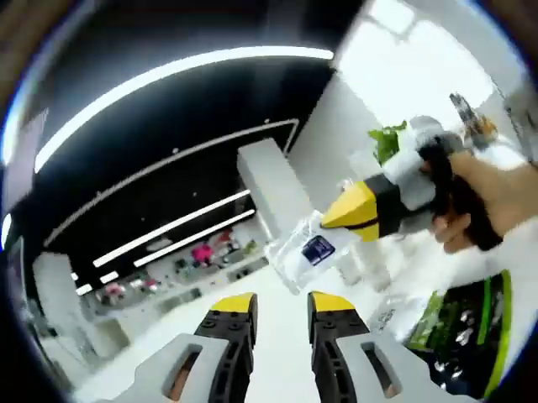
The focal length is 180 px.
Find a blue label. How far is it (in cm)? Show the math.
Position in the image: (308, 250)
Edge pixels: (310, 240), (325, 259)
Size in the image = sqrt((325 - 310)^2 + (259 - 240)^2) = 24 px
Real size: about 1.8 cm
Distance = focal length * real size / size in the image = 180 * 1.8 / 24 = 13.5 cm
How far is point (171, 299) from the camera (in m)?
2.031
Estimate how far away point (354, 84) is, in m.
1.845
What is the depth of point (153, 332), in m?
0.416
